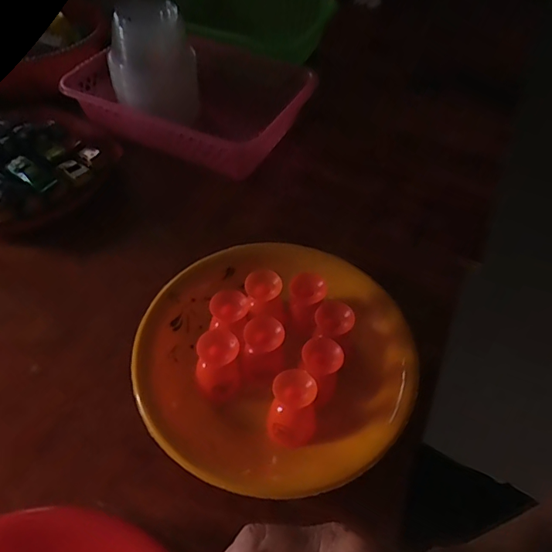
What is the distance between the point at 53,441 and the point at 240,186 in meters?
0.36

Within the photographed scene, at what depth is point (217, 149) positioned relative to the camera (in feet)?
1.81

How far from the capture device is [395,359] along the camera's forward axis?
40.3 cm

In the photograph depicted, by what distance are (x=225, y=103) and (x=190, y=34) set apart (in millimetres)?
118

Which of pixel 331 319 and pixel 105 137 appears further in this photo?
pixel 105 137

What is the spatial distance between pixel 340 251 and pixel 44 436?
1.156 ft

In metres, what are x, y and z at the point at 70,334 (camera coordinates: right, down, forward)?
(-0.203, 0.058, 0.449)

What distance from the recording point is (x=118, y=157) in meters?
0.56

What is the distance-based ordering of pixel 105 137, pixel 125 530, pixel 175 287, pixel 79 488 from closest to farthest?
pixel 125 530 < pixel 79 488 < pixel 175 287 < pixel 105 137

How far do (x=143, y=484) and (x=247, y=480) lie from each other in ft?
0.31

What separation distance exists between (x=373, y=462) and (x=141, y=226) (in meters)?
0.36

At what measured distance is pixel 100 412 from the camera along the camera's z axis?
402 mm

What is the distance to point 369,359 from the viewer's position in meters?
0.42

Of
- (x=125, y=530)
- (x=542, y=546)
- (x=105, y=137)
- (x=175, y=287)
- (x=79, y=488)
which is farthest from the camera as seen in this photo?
(x=105, y=137)

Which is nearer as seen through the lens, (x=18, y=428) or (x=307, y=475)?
(x=307, y=475)

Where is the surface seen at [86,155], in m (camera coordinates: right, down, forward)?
(-0.229, -0.145, 0.547)

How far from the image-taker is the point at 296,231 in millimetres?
562

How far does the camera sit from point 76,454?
377 mm

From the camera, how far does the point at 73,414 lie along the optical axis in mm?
399

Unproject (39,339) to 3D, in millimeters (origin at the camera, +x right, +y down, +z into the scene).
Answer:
(-231, 63, 445)

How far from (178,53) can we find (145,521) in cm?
54.1

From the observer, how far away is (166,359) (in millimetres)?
405
